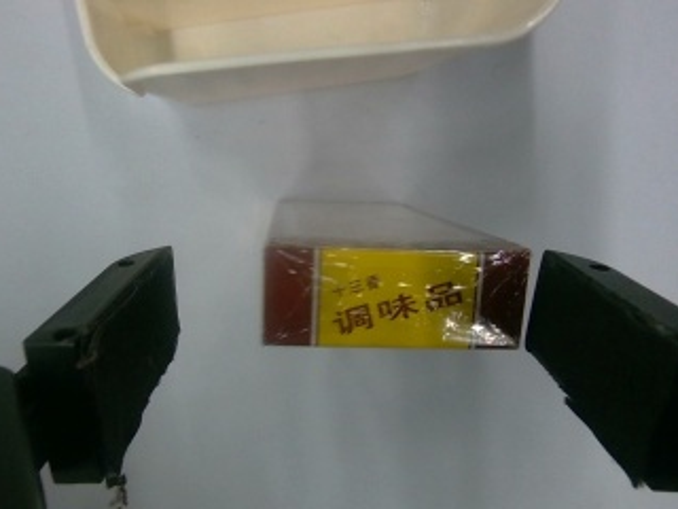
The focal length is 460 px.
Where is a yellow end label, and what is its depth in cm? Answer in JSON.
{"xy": [395, 302], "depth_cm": 10.0}
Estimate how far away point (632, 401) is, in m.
0.07
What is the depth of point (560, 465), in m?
0.25
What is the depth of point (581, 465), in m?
0.25
